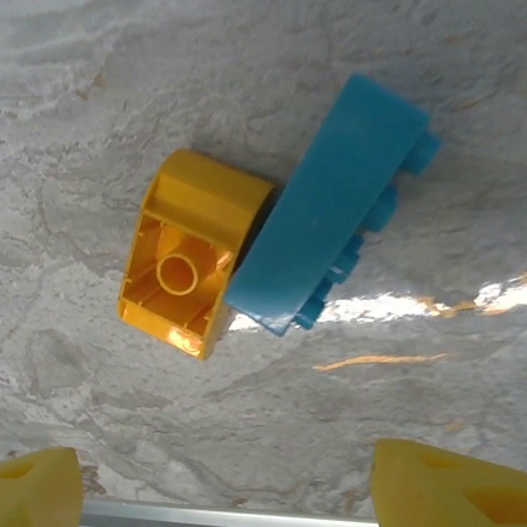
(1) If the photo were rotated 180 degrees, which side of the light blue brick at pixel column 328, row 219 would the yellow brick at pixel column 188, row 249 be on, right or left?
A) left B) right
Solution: B) right
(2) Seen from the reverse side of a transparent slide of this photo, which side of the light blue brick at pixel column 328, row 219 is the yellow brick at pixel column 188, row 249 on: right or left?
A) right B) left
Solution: A) right
